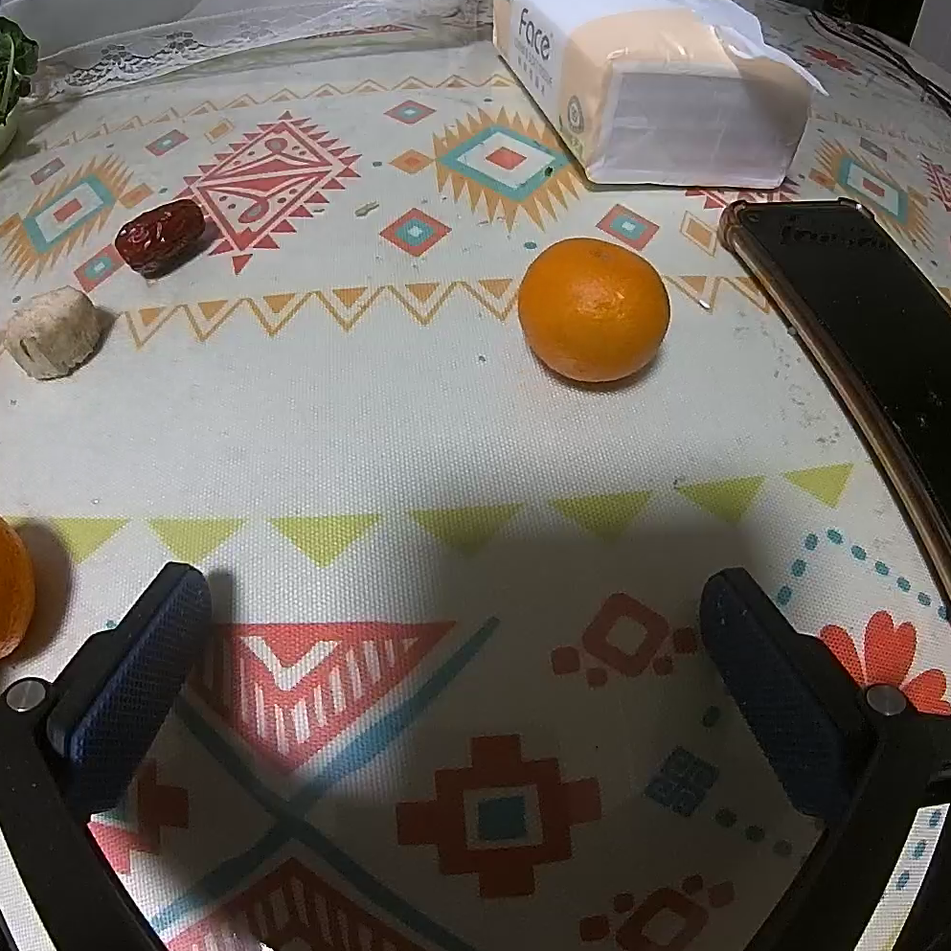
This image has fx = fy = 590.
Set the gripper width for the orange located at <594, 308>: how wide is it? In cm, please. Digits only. 3.5
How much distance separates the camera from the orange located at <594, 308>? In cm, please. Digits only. 12.5
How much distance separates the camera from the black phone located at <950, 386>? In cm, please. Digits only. 13.0
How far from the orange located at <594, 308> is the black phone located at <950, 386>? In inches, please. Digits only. 4.7
